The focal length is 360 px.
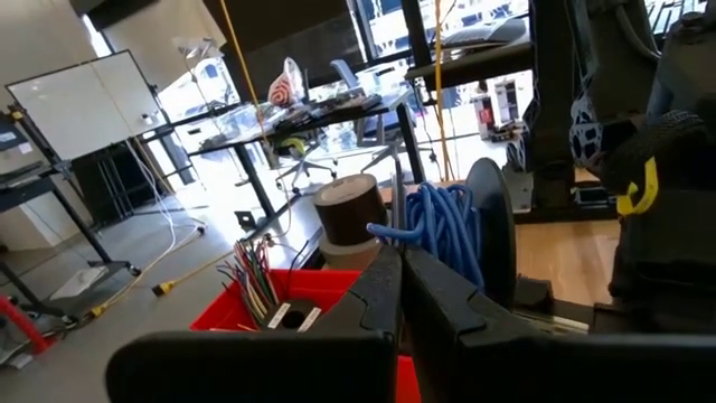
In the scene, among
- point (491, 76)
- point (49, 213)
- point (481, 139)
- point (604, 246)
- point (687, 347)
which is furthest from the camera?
point (49, 213)

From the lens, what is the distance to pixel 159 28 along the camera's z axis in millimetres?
3555

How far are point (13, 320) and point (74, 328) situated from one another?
0.305 meters

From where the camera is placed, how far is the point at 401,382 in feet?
0.951

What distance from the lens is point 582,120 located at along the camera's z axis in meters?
0.281

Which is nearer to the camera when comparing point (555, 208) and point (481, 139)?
point (555, 208)

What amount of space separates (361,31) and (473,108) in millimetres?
1208

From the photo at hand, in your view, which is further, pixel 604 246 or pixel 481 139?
pixel 481 139

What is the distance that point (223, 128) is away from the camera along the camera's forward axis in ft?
8.302

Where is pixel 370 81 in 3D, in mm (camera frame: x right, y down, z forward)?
(58, -738, 2153)

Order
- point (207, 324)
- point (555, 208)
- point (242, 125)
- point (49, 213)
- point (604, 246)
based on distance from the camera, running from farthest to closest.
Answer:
point (49, 213)
point (242, 125)
point (555, 208)
point (604, 246)
point (207, 324)

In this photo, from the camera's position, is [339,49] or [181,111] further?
[181,111]

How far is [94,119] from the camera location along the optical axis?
3505 millimetres

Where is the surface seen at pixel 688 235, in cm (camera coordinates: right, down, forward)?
(15.7, 1.5, 17.1)

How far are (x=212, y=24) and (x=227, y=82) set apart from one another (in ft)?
1.827

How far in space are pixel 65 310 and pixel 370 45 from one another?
3137 millimetres

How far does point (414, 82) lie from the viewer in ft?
3.312

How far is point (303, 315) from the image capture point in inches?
15.89

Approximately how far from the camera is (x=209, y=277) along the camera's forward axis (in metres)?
2.479

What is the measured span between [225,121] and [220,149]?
26.8 cm

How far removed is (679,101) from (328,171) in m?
3.390

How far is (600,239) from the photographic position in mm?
473

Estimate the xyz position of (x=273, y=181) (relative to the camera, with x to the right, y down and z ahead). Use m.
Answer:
(-0.856, -0.226, 3.538)
